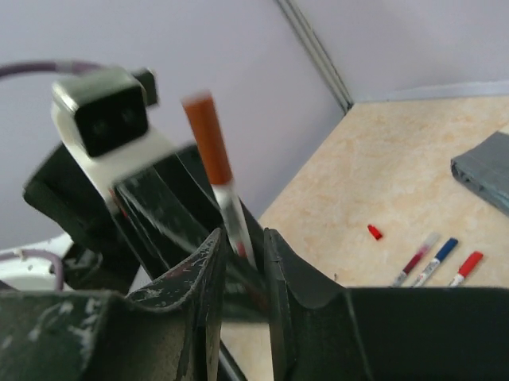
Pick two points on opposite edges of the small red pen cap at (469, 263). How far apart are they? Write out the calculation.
True size ≈ 4.0 cm
Edge pixels: (461, 274), (479, 252)
Apparent size = √((479 - 461)² + (274 - 252)²) = 28 px
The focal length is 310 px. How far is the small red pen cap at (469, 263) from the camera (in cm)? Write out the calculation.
Distance = focal length × true size / apparent size = 310 × 4.0 / 28 = 44.3 cm
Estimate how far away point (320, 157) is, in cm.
83.3
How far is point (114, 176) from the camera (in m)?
0.186
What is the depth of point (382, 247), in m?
0.535
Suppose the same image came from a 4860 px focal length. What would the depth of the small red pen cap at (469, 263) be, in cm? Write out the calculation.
Distance = focal length × true size / apparent size = 4860 × 4.0 / 28 = 694.3 cm
